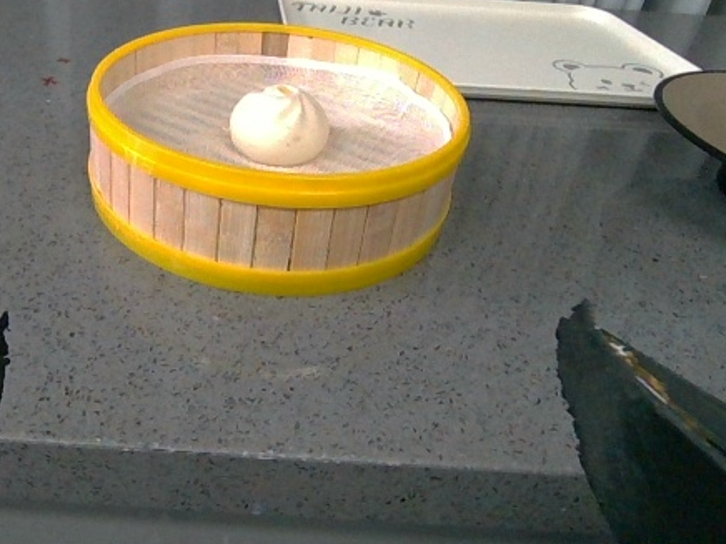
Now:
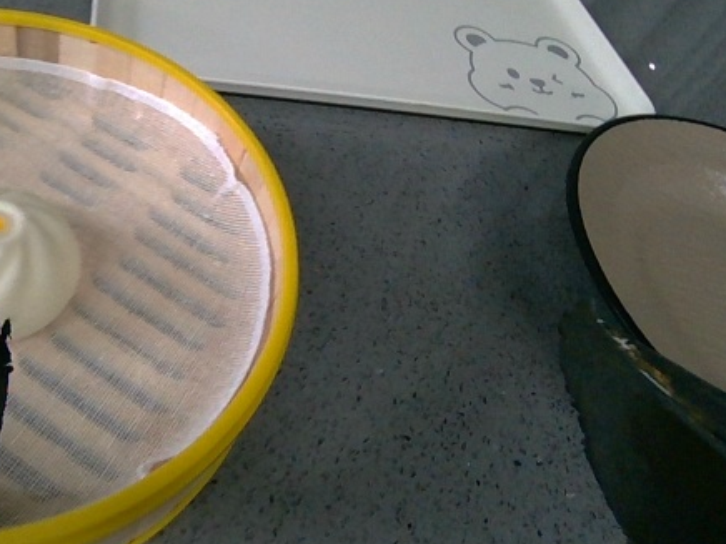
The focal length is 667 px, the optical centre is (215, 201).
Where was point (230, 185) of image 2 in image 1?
[410, 101]
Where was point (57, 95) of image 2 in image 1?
[287, 77]
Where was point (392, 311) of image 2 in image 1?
[537, 191]
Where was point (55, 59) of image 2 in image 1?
[285, 54]
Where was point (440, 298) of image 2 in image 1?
[574, 186]
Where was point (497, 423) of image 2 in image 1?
[633, 241]
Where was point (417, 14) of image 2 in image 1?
[521, 56]
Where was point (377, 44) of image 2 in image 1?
[493, 71]
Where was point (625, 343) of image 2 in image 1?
on the gripper
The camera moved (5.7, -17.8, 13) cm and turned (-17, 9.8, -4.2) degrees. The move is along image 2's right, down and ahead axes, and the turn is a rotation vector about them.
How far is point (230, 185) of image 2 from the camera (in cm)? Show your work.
Match in image 1: (410, 101)
Lens distortion: small
Without the rotation = (410, 101) rotated by (17, -9.8, 4.2) degrees = (317, -98)
Disparity in y = -98 - 185 = -283 px
Pixels from centre = -98 - 201 = -299 px
Depth = (focal length * move down - pixels from centre * move ahead) / disparity = (667 * (-17.8) - (-299) * 13) / (-283) = (-11872.6 - (-3887)) / (-283) = -7985.6 / (-283) = 28.2 cm
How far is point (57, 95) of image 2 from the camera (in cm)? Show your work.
Match in image 1: (287, 77)
Lens distortion: small
Without the rotation = (287, 77) rotated by (17, -9.8, 4.2) degrees = (191, -144)
Disparity in y = -144 - 95 = -239 px
Pixels from centre = -144 - 201 = -345 px
Depth = (focal length * move down - pixels from centre * move ahead) / disparity = (667 * (-17.8) - (-345) * 13) / (-239) = (-11872.6 - (-4485)) / (-239) = -7387.6 / (-239) = 30.9 cm
